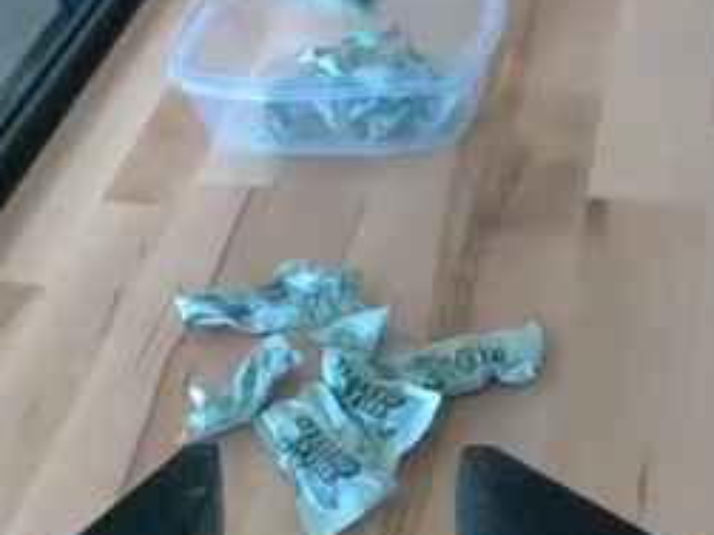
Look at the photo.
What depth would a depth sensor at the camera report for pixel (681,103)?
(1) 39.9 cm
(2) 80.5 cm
1
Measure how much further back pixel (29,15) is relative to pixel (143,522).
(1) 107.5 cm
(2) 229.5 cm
2
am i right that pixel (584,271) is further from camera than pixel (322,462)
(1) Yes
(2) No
1
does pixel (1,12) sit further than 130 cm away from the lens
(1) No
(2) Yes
2
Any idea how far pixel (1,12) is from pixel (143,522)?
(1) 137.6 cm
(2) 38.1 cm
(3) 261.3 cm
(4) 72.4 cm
3
